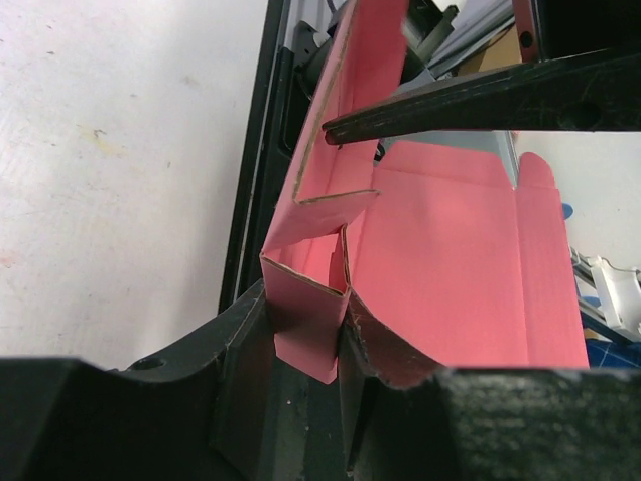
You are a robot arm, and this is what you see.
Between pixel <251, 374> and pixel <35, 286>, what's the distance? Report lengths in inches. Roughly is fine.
7
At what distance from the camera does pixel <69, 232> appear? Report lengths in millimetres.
231
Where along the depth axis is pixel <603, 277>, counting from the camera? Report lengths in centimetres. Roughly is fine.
79
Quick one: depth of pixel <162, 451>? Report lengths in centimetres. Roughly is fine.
5
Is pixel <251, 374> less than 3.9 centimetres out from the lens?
nope
